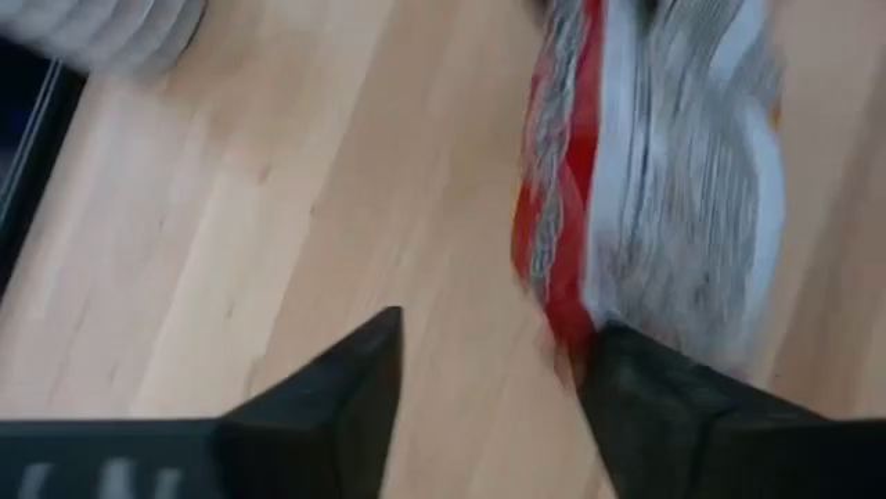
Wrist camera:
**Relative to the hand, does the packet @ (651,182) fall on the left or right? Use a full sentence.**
Aligning the TCP with the packet @ (651,182) requires a shift to the right.

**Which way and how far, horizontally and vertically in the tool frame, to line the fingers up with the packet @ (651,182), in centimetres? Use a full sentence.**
It's 4.1 centimetres to the right and 3.4 centimetres up in the gripper's frame.

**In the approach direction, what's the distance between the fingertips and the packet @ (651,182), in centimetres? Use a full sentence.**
The approach-axis offset between the TCP and the packet @ (651,182) is 1.4 centimetres.

